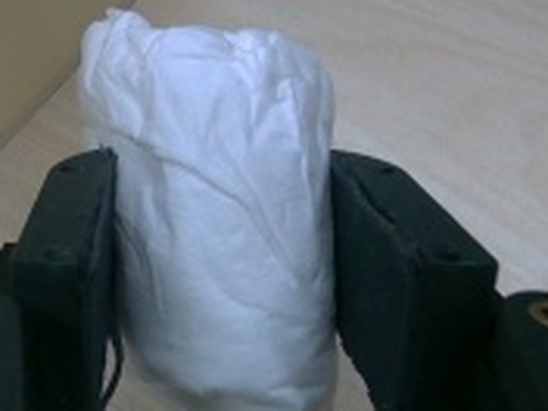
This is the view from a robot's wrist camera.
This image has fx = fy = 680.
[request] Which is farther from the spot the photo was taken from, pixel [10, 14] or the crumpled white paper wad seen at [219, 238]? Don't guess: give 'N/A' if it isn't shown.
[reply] pixel [10, 14]
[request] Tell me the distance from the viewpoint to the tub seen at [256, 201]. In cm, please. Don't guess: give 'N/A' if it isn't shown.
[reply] N/A
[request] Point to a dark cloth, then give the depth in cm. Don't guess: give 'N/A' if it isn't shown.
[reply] N/A
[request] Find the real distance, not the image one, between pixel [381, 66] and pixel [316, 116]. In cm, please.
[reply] 8.7
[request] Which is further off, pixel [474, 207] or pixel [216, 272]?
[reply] pixel [474, 207]
